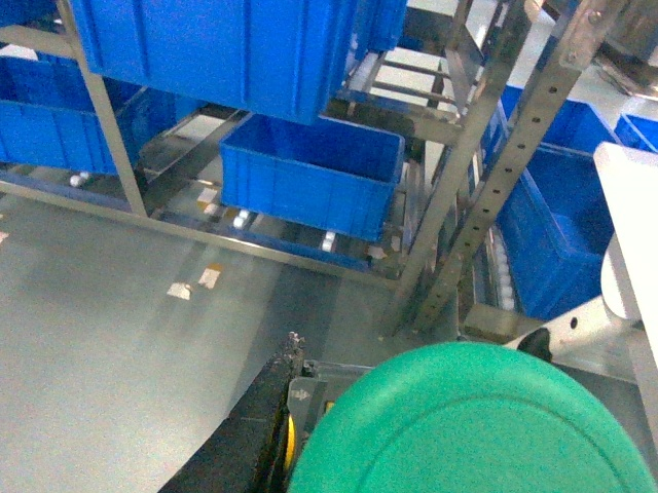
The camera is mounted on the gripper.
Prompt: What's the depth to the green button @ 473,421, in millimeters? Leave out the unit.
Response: 67

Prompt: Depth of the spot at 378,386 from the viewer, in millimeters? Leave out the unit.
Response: 71

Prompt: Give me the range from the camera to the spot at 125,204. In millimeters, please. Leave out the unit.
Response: 994

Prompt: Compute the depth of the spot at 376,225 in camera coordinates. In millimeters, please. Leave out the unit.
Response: 987

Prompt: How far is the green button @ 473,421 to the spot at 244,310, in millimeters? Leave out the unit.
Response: 1116

